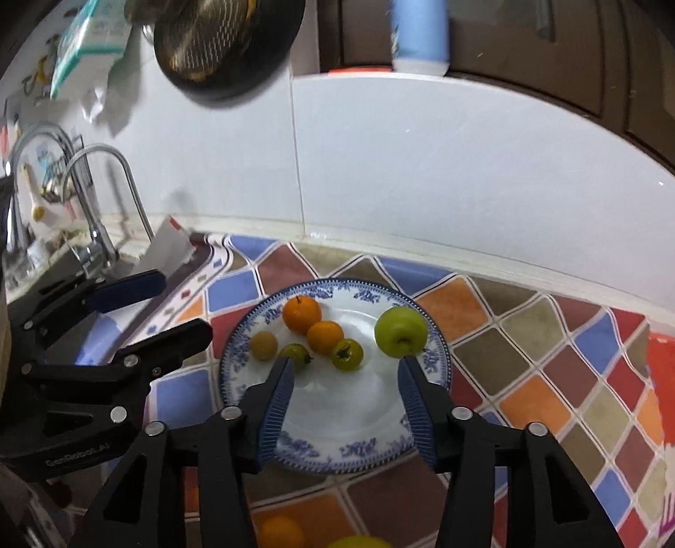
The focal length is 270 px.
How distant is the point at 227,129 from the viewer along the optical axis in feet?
0.971

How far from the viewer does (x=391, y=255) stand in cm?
31.1

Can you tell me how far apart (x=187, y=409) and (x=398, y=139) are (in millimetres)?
336

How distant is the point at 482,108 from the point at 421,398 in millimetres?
251

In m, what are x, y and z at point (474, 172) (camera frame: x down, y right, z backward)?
(-0.104, 0.137, -0.234)

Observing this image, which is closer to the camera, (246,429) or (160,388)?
(246,429)

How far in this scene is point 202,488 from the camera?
43mm

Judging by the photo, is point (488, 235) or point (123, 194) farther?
point (123, 194)

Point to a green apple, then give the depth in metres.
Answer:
[402, 331], 0.225 metres

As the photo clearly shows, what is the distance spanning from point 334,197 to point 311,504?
308 mm

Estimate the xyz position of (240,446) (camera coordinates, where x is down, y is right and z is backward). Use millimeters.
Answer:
(50, -29, -64)

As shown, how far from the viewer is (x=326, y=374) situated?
0.237 metres

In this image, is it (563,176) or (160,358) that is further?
(563,176)

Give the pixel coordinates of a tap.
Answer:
(83, 198)

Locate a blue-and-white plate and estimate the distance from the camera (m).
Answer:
(342, 451), 0.173 m

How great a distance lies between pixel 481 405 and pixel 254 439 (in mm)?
216

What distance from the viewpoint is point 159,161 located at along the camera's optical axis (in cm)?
36.4

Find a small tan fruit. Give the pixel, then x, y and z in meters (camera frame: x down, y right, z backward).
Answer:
[264,344], at (0.067, -0.070, -0.245)

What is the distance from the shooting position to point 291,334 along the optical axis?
274 millimetres

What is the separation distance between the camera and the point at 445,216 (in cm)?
27.6

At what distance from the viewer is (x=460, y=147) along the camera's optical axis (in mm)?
225
